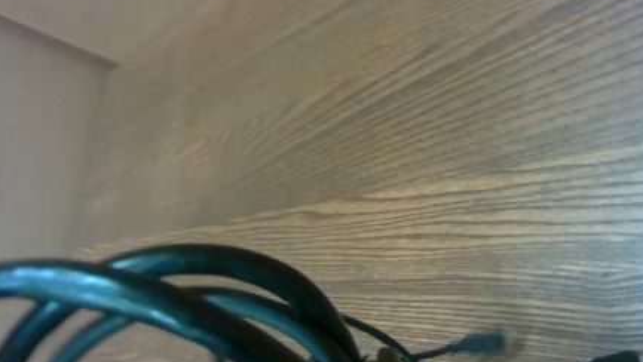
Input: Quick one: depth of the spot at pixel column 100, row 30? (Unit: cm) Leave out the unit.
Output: 91.2
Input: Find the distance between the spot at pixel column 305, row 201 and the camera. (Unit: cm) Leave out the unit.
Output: 47.2
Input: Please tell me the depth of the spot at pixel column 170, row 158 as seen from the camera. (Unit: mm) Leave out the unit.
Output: 728
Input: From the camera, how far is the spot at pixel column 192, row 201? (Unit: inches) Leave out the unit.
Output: 25.4
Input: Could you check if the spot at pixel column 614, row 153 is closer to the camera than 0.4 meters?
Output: yes
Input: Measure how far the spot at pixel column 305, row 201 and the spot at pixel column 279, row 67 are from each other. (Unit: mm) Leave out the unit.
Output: 177
